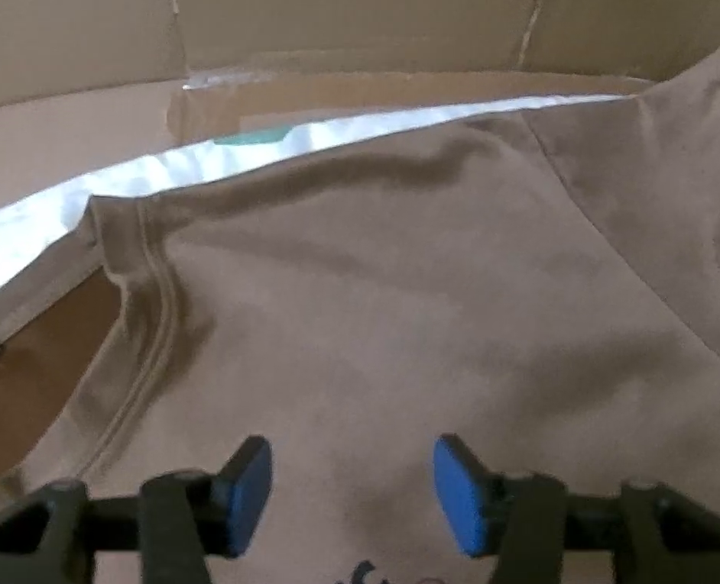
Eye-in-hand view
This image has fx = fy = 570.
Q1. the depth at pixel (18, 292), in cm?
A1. About 20.6 cm.

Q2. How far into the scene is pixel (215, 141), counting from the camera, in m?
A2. About 0.260 m.

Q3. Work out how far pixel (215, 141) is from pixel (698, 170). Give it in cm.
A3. About 25.0 cm.

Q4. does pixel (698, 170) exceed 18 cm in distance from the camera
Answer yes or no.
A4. Yes.

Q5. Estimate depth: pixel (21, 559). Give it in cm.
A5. About 6.2 cm.

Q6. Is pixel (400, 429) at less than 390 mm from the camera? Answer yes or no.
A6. Yes.

